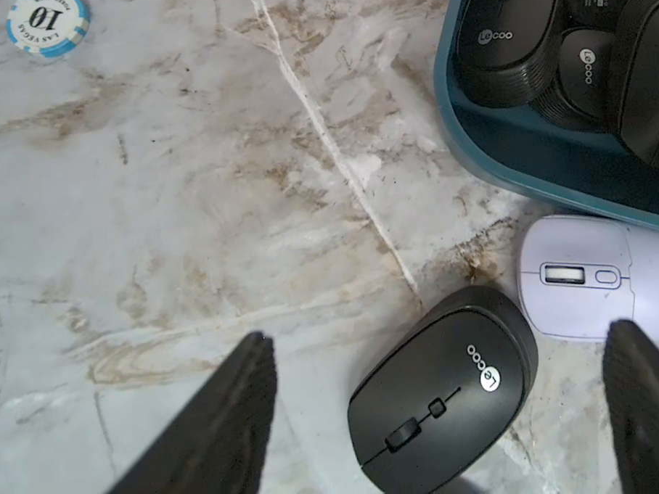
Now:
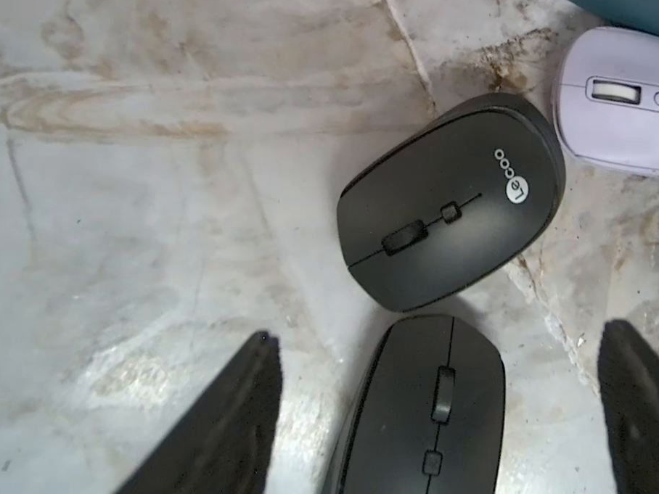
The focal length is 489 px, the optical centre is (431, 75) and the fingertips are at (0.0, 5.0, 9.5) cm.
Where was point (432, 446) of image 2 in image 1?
out of view
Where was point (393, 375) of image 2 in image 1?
out of view
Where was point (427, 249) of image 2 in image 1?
[423, 443]
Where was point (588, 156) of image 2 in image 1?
[552, 333]
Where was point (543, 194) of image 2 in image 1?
[513, 379]
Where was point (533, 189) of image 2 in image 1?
[504, 376]
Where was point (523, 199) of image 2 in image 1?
[496, 386]
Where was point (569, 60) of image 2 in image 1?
[524, 250]
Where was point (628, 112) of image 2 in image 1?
[577, 291]
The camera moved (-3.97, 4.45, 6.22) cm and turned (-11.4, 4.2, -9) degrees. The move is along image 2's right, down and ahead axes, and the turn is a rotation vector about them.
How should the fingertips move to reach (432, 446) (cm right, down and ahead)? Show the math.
Match in image 1: out of view, so can't triangulate
Depth ≈ 17.2 cm
Right of the camera ≈ 0.0 cm
Down from the camera ≈ 12.2 cm
From the fingertips = (right, down, depth) − fingertips = (0.0, 12.2, 17.2) − (0.0, 5.0, 9.5) = (0.0, 7.2, 7.7) cm
Is that point where the fingertips would close? no
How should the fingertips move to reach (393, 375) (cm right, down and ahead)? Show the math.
Match in image 1: out of view, so can't triangulate
Depth ≈ 17.8 cm
Right of the camera ≈ -1.4 cm
Down from the camera ≈ 10.2 cm
From the fingertips = (right, down, depth) − fingertips = (-1.4, 10.2, 17.8) − (0.0, 5.0, 9.5) = (-1.4, 5.2, 8.3) cm
Is that point where the fingertips would close? no
